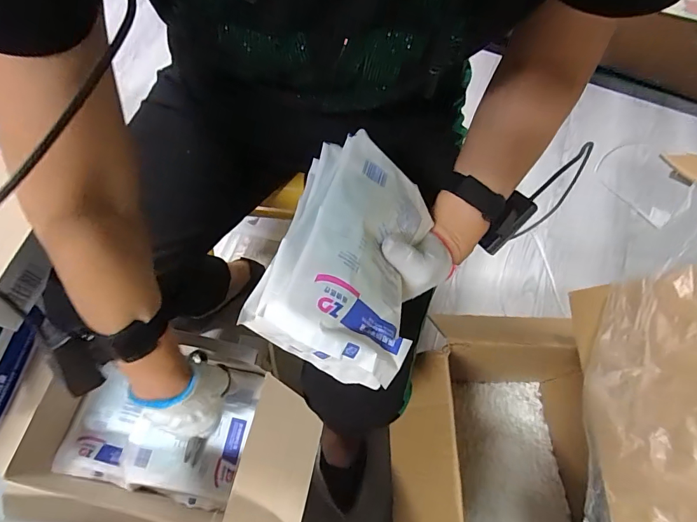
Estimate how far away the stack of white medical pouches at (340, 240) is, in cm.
33.8
